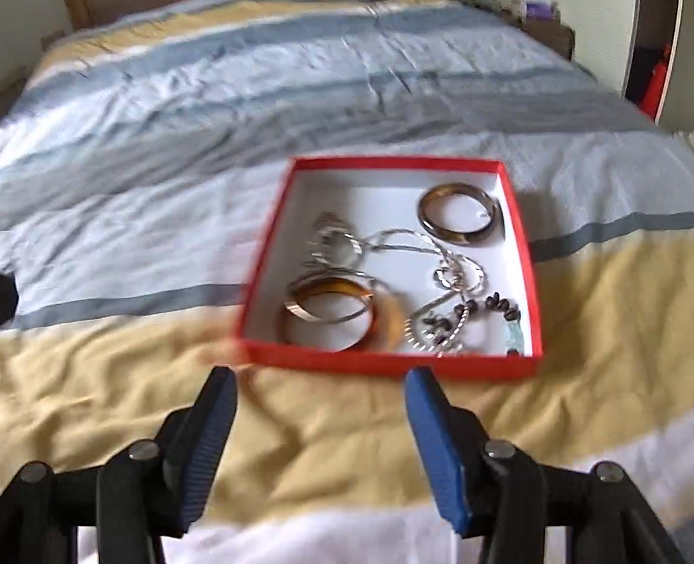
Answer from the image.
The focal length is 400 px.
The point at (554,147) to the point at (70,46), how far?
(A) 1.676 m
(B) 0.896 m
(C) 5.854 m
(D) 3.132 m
(A)

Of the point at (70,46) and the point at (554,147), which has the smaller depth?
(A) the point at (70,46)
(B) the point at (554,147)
(B)

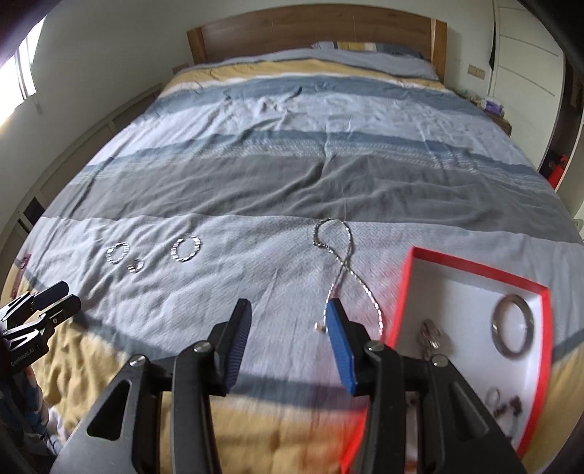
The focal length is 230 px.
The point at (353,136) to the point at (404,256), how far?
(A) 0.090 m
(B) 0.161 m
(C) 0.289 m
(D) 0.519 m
(C)

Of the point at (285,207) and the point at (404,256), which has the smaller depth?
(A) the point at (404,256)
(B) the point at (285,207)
(A)

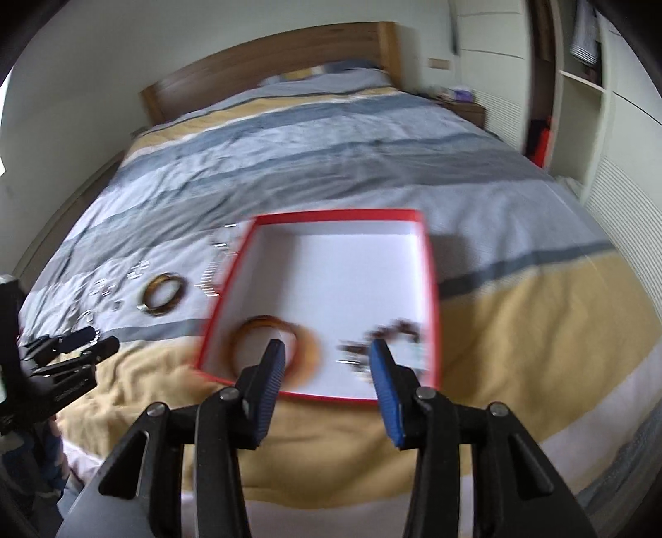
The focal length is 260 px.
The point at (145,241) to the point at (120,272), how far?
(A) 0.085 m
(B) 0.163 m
(A)

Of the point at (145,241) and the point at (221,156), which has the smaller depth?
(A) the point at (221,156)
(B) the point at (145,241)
(B)

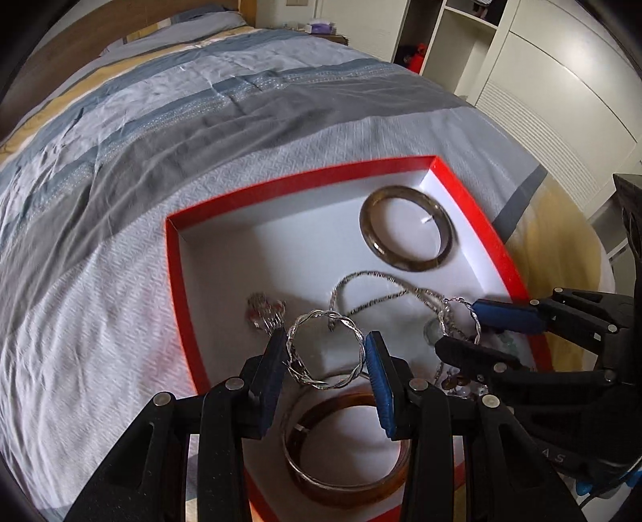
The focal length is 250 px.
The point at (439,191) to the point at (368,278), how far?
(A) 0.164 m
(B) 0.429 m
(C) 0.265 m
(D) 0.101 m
(D)

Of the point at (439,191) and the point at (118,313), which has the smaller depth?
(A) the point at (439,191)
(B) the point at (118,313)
(B)

